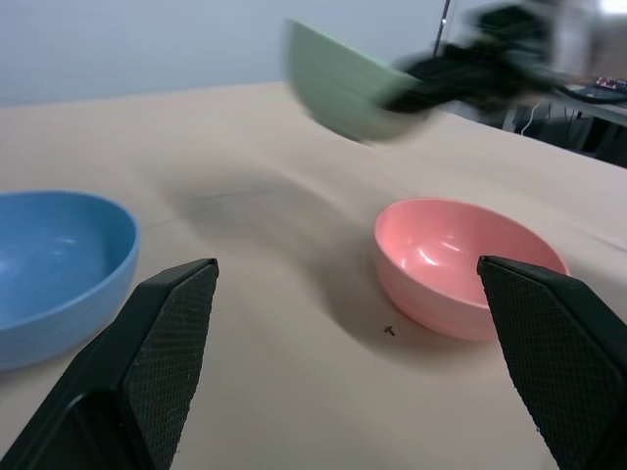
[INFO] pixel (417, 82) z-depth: 24.8 centimeters
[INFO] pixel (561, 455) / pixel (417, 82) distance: 22.8 centimeters
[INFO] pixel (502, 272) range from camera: 9.1 centimeters
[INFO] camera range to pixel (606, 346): 6.1 centimeters
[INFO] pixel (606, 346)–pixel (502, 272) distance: 3.2 centimeters
